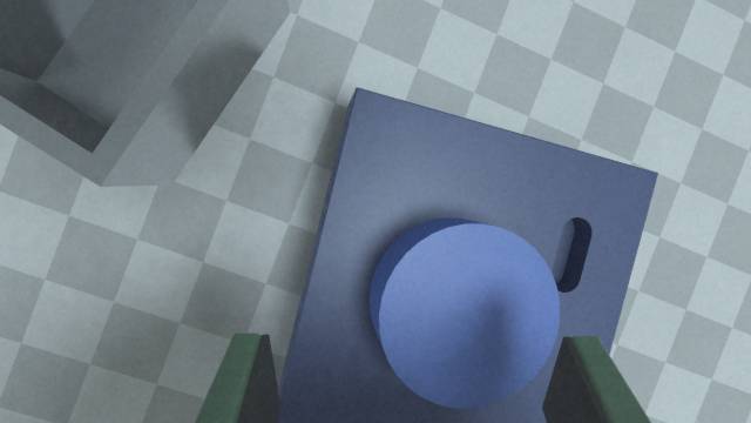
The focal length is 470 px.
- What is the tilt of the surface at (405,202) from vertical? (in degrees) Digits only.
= 90
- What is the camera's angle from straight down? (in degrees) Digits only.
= 8
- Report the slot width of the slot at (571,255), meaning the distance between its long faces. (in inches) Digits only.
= 0.4
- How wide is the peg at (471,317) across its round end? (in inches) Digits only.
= 2.0
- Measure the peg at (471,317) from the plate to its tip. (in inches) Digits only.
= 0.8
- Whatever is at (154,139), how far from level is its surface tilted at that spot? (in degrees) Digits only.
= 90
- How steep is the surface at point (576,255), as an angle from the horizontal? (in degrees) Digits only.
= 90
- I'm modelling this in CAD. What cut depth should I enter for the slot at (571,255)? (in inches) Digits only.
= 0.4
